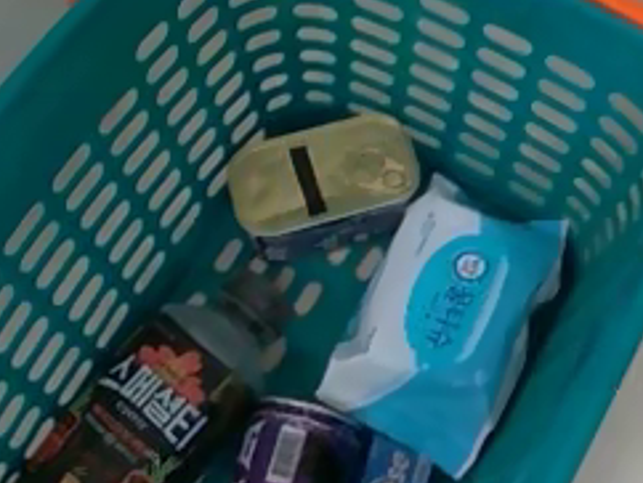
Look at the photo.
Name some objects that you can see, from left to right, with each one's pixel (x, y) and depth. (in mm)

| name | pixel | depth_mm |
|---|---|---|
| gold tin can | [346, 181] | 559 |
| blue tissue pack | [431, 356] | 514 |

